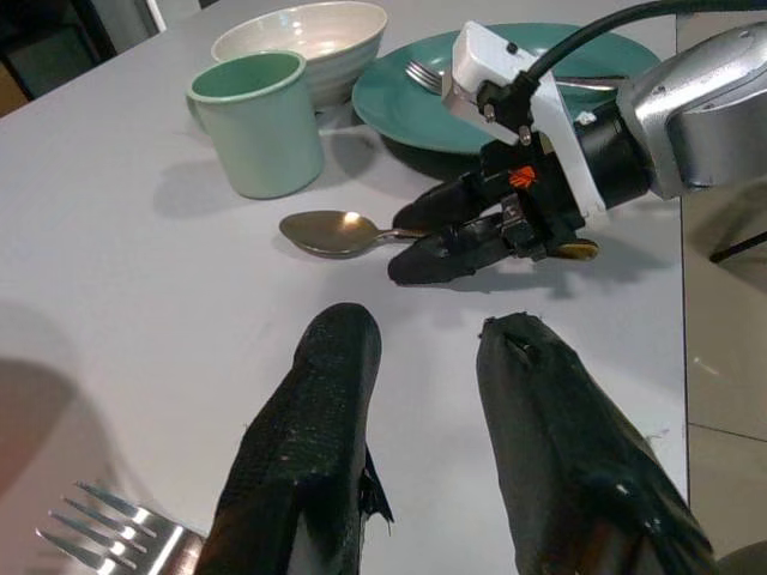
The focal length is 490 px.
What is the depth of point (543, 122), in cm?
19.9
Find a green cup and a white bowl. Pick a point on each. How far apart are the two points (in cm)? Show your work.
Green cup: at (248, 101), depth ~ 30.3 cm
White bowl: at (337, 35), depth ~ 48.2 cm
Gap across the image ~ 14.3 cm
Depth gap = 48.2 - 30.3 = 17.9 cm
Distance = sqrt(gap across the image**2 + depth gap**2) = sqrt(14.3**2 + 17.9**2) = 22.9 cm
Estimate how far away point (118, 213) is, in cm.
37.8
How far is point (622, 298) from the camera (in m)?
0.250
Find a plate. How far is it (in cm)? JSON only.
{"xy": [390, 102], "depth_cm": 40.7}
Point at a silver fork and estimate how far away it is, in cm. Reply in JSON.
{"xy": [145, 544], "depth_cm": 19.3}
